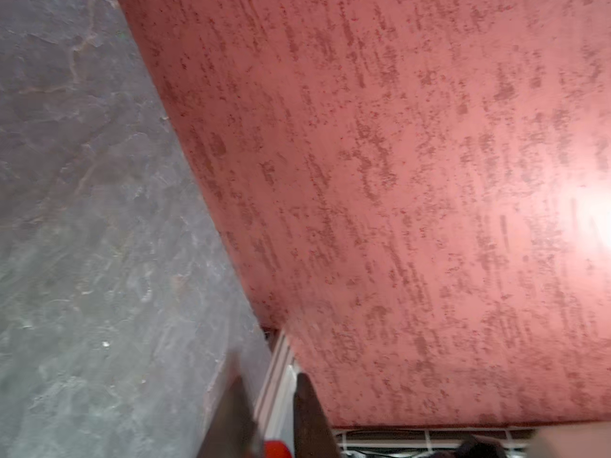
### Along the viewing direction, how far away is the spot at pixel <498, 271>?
The camera is 57.2 centimeters from the spot at pixel <498, 271>.

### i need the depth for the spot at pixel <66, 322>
It's 28.6 centimeters away.

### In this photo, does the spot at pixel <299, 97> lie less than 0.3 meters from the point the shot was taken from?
No

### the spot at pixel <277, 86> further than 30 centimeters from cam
Yes

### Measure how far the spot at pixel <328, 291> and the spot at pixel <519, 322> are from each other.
Just about 32.2 centimeters.

